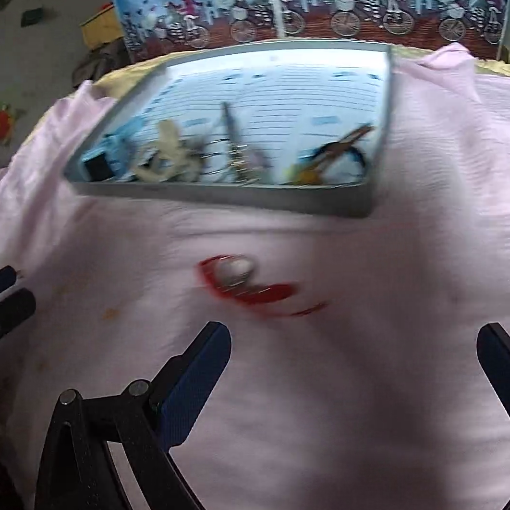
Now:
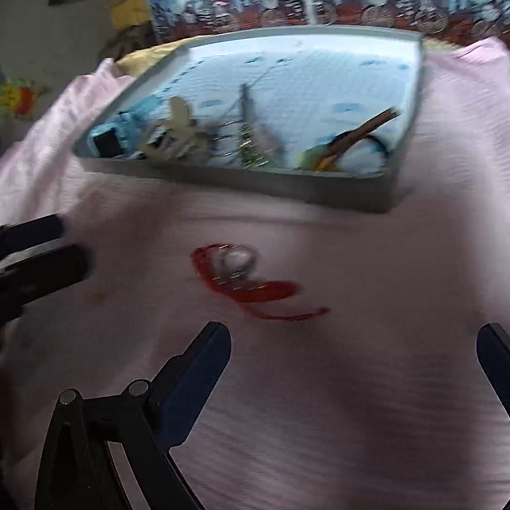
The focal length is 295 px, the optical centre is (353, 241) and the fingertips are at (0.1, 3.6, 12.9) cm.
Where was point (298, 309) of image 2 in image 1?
[298, 306]
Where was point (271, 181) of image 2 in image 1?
[261, 195]
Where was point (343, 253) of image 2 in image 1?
[333, 255]
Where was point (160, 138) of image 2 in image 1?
[150, 159]
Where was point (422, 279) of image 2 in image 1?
[404, 272]
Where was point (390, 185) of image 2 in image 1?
[369, 191]
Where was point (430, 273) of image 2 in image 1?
[411, 266]
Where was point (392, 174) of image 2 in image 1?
[371, 181]
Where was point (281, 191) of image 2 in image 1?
[272, 204]
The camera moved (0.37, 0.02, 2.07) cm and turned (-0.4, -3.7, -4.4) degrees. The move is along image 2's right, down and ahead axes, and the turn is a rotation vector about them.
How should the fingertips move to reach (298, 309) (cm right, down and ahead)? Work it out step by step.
In image 1: (298, 306)
Lens distortion: small
Without the rotation = (298, 306) rotated by (0.4, 3.7, 4.4) degrees = (313, 300)
Parallax in x = 313 - 298 = 15 px
Pixels from centre = 313 - 353 = -40 px
Depth = (focal length · move right - pixels from centre · move ahead) / parallax = (295 · 0.37 - (-40) · 2.07) / 15 = (109.15 - (-82.8)) / 15 = 191.95 / 15 = 12.8 cm
Right of the camera ≈ -2.5 cm
Down from the camera ≈ 3.1 cm
From the fingertips = (right, down, depth) - fingertips = (-2.5, 3.1, 12.8) - (0.1, 3.6, 12.9) = (-2.6, -0.5, -0.1) cm
Between the fingers? maybe
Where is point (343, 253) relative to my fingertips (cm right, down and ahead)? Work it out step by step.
In image 1: (333, 255)
Lens distortion: small
Without the rotation = (333, 255) rotated by (0.4, 3.7, 4.4) degrees = (351, 252)
Parallax in x = 351 - 343 = 8 px, too small to triangulate
Depth by eye ≈ 15.0 cm
Right of the camera = (x - centre x) · depth / focal length = (343 - 353) · 15.0 / 295 = -0.5 cm
Down from the camera = (y - centre y) · depth / focal length = (253 - 241) · 15.0 / 295 = 0.6 cm
From the fingertips = (right, down, depth) - fingertips = (-0.5, 0.6, 15.0) - (0.1, 3.6, 12.9) = (-0.6, -3.0, 2.1) cm
Between the fingers? no
